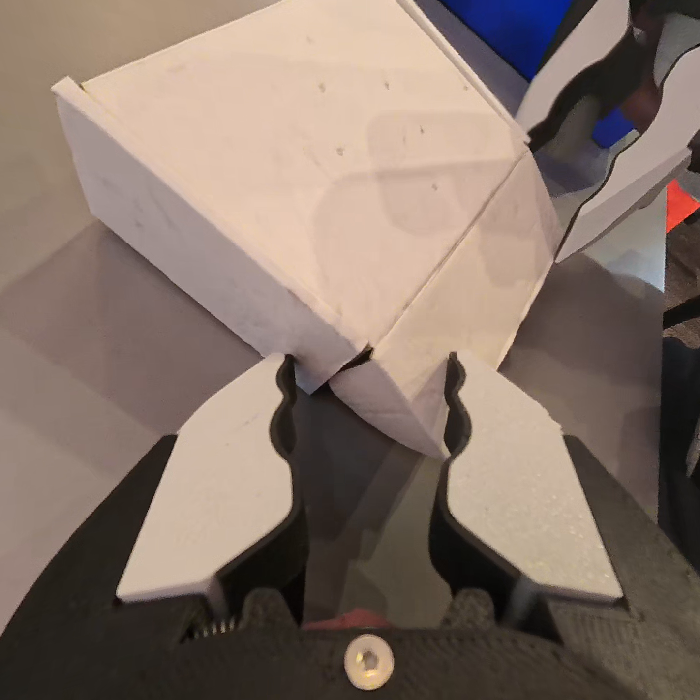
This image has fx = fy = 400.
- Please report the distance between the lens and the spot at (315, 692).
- around 4.3cm
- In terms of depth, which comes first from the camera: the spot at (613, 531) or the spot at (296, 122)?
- the spot at (613, 531)
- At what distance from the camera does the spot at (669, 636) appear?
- around 4.9cm
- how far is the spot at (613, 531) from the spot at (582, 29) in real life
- around 23.7cm
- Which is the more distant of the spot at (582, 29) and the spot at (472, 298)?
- the spot at (582, 29)
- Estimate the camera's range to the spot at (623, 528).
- around 6.4cm
